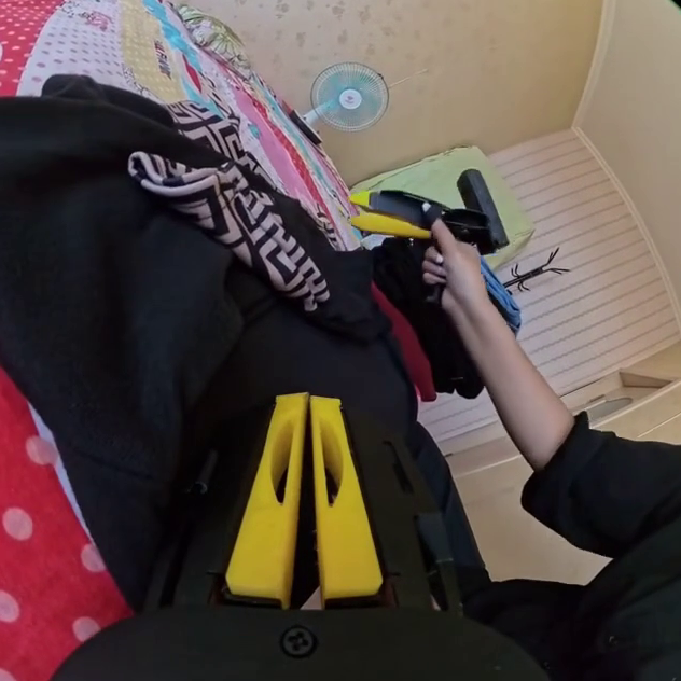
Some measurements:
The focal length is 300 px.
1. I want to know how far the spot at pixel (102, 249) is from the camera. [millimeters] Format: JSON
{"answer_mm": 86}
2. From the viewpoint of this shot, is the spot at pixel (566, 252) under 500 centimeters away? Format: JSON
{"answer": true}
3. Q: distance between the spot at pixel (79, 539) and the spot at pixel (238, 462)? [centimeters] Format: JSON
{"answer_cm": 5.3}
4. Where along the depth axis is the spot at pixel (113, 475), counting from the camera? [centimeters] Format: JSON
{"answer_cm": 6.0}
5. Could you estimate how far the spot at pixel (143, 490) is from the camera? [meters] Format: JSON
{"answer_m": 0.064}
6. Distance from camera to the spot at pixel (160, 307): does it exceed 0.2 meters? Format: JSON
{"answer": false}
